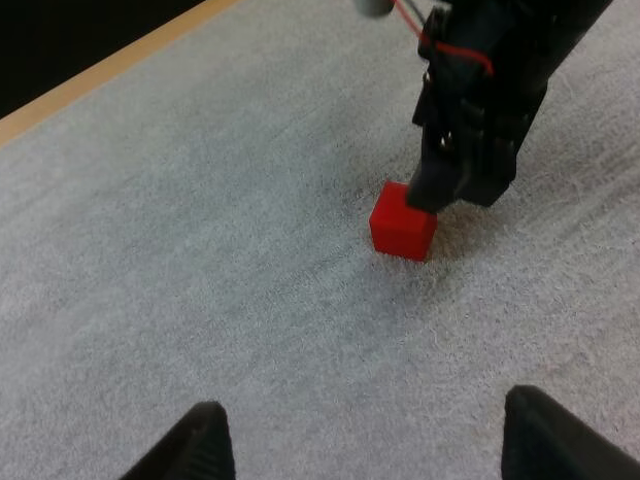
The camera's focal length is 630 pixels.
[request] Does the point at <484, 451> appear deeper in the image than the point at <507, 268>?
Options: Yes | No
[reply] No
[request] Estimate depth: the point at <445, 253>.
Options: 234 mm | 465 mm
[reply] 465 mm
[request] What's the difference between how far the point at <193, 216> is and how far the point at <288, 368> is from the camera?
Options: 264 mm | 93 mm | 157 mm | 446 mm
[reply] 93 mm
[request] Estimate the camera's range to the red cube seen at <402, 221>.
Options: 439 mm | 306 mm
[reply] 439 mm
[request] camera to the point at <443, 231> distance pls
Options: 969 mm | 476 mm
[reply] 476 mm
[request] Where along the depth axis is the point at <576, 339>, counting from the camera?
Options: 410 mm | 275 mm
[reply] 410 mm
